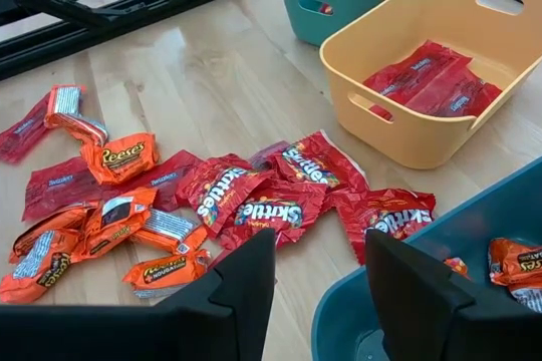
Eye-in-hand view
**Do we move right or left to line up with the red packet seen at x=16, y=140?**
Left

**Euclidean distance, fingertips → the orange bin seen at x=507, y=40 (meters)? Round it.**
0.35 m

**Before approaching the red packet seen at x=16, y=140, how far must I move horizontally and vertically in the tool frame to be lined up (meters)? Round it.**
0.34 m left and 0.03 m down

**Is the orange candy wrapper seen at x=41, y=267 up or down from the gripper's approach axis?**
Down

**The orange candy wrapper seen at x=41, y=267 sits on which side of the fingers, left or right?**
Left

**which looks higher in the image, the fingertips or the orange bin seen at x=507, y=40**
The orange bin seen at x=507, y=40

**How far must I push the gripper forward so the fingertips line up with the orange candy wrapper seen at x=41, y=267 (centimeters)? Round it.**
13 cm

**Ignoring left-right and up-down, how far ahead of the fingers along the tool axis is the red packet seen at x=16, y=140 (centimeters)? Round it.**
28 cm

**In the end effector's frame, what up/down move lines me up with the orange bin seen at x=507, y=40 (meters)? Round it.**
0.08 m up

